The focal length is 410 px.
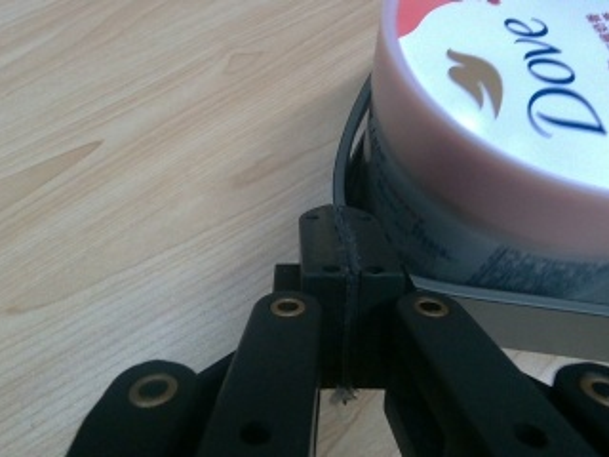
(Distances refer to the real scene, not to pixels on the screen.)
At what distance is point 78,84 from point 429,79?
16.9cm

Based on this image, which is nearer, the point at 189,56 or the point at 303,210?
the point at 303,210

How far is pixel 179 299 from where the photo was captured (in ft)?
0.46

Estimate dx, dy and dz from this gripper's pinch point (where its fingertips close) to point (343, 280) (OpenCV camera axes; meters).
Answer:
(0.000, 0.002, -0.036)

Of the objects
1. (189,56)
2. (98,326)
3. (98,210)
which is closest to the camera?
(98,326)

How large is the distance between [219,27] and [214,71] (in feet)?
0.10

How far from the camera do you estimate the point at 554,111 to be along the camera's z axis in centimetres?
8.1

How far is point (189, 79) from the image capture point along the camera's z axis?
7.39 inches

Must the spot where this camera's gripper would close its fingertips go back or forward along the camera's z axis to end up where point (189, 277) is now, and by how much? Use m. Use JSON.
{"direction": "forward", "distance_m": 0.030}

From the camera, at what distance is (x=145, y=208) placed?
0.515 feet

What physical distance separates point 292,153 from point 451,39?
0.09 metres

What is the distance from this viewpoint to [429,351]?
0.204 feet

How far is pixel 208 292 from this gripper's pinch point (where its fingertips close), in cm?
5.1

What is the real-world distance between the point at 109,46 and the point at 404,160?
0.574ft

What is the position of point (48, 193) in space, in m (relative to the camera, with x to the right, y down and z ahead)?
(-0.101, -0.014, 0.161)

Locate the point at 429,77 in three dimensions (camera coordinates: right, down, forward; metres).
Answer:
(0.026, -0.031, 0.085)

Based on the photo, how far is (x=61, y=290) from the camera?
0.14 metres

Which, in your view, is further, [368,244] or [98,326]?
[98,326]

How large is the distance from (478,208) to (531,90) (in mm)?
26

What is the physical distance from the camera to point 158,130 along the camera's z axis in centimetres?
17.4

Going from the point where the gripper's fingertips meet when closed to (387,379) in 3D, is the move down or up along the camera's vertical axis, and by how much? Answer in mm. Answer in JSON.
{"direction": "down", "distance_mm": 22}

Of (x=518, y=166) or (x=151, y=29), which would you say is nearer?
(x=518, y=166)

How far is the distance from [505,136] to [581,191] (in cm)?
1.6

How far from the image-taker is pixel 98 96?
7.26 inches

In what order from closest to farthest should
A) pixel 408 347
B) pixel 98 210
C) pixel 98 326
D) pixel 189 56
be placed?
pixel 408 347
pixel 98 326
pixel 98 210
pixel 189 56

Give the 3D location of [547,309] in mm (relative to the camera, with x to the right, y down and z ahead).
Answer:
(50, 17, 85)

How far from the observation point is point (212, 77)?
0.618ft
